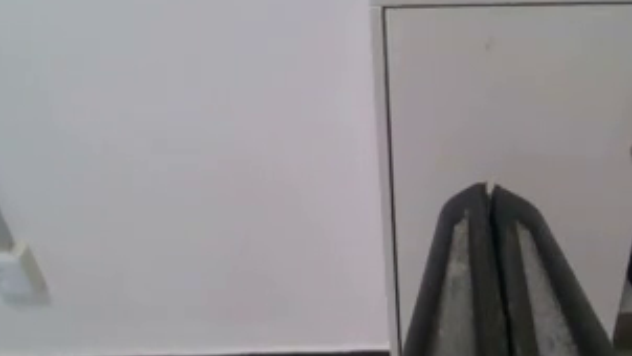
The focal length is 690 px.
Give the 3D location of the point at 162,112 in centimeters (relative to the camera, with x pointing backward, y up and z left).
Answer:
(-93.5, 8.3, 19.3)

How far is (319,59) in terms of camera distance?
2.859 feet

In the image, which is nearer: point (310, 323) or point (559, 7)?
point (559, 7)

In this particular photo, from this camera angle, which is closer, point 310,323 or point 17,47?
point 17,47

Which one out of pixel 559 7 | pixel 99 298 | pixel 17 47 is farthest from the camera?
pixel 99 298

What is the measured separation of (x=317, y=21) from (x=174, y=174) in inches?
11.86

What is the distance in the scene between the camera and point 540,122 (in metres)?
0.574

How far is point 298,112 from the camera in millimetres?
914

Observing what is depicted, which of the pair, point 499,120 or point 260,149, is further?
point 260,149

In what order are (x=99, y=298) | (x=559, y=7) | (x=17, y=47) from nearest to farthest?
(x=559, y=7) → (x=17, y=47) → (x=99, y=298)

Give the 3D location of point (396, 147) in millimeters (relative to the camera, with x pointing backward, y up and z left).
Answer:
(-592, 26, -71)

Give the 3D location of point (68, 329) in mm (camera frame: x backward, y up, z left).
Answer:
(-1174, -250, 398)

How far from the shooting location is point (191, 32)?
0.872 m

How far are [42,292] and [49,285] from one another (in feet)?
0.065

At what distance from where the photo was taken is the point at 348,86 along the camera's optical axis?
889 mm

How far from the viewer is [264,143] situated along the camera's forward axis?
0.945m

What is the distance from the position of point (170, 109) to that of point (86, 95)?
103mm

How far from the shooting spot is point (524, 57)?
0.544 meters

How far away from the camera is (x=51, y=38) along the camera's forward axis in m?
0.896

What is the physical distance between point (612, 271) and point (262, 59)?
0.489 m

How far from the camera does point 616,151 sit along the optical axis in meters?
0.588

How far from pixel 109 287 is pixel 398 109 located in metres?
0.705

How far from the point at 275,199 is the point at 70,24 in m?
0.332
